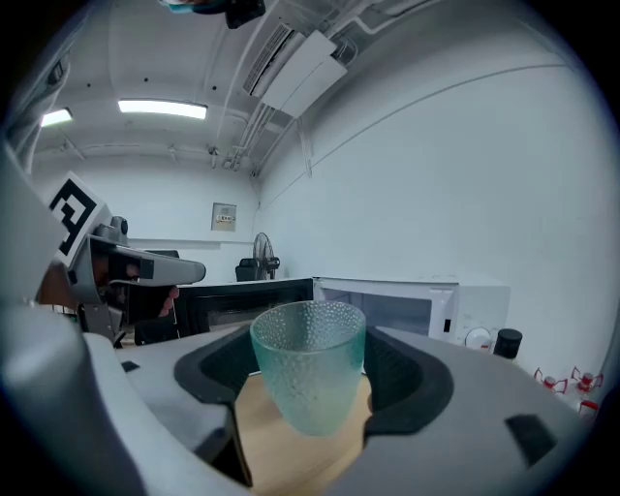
How far away from the viewer does pixel (x=369, y=199) sit? Answer in a sentence.
I'd say 0.99 m.
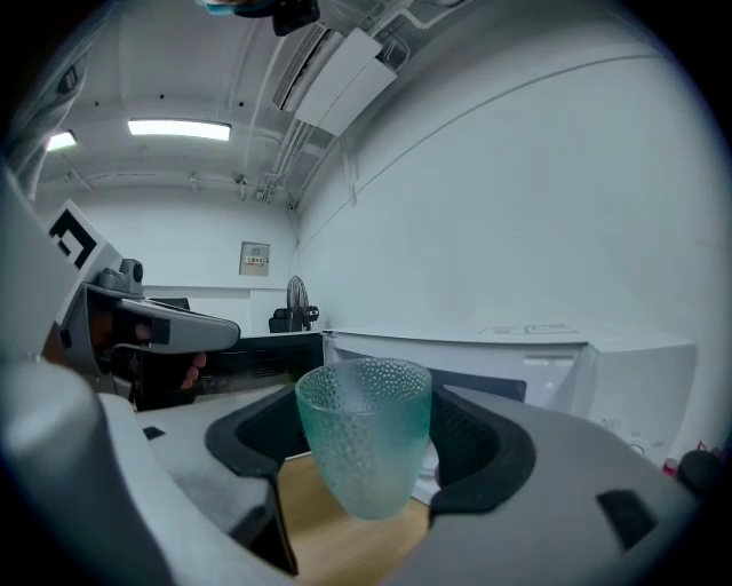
How far away from the viewer does pixel (x=276, y=164) sit? Answer in a sentence.
I'd say 1.83 m.
